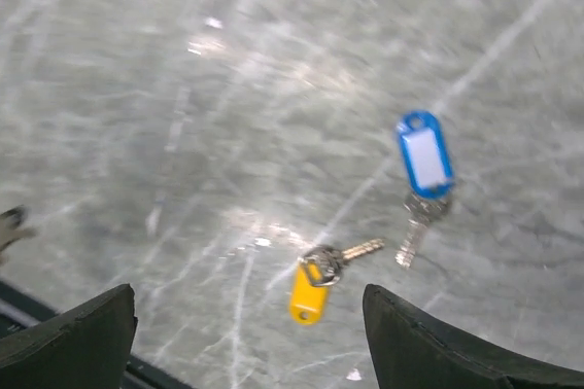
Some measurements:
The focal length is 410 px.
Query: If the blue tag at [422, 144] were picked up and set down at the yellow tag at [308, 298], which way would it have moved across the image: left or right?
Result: Left.
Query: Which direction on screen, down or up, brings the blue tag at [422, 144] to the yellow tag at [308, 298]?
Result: Down.
